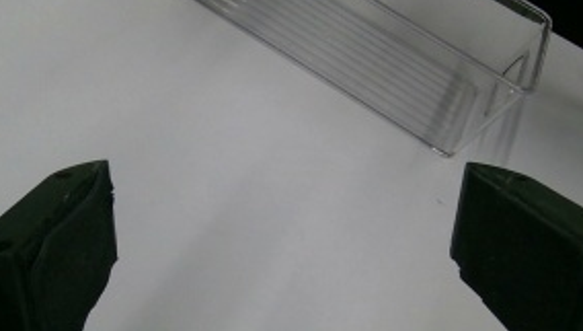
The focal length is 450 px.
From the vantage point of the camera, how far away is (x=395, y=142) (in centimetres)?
32.1

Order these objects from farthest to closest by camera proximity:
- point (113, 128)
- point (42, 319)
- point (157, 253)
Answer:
point (113, 128), point (157, 253), point (42, 319)

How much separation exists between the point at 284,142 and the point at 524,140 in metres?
0.206

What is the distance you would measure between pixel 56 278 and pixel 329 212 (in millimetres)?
210

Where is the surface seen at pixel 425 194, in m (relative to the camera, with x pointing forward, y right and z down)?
(0.303, 0.089, 0.019)

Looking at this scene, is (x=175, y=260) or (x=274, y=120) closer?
(x=175, y=260)

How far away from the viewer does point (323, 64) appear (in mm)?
339

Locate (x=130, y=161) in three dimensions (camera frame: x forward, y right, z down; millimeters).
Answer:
(246, -91, -2)

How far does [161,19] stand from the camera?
1.030ft

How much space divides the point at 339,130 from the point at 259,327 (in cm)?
14.8

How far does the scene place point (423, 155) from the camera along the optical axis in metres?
0.323

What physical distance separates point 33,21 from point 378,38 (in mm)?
257

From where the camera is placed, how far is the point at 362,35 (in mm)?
373

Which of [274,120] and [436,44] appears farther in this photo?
[274,120]

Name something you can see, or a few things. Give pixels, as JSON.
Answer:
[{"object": "clear plastic tray", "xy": [395, 38]}]

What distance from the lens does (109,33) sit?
0.292m

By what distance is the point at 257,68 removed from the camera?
317mm

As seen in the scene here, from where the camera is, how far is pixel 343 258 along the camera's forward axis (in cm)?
25.6
